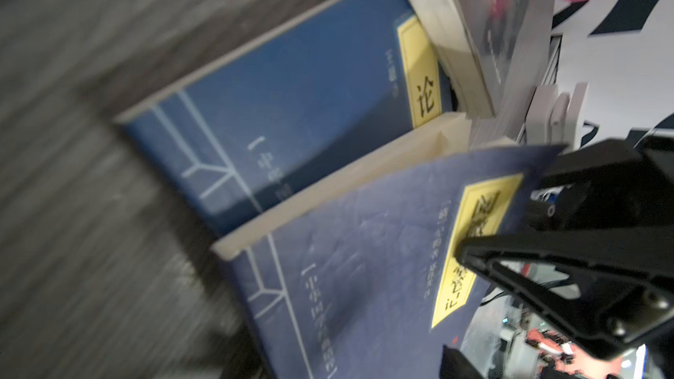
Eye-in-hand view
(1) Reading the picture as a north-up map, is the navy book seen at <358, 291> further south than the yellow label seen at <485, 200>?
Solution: Yes.
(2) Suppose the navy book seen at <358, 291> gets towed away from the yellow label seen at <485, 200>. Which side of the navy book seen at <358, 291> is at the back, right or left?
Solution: Right.
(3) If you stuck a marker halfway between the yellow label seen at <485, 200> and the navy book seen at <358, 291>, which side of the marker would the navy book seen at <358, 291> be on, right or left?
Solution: Left.
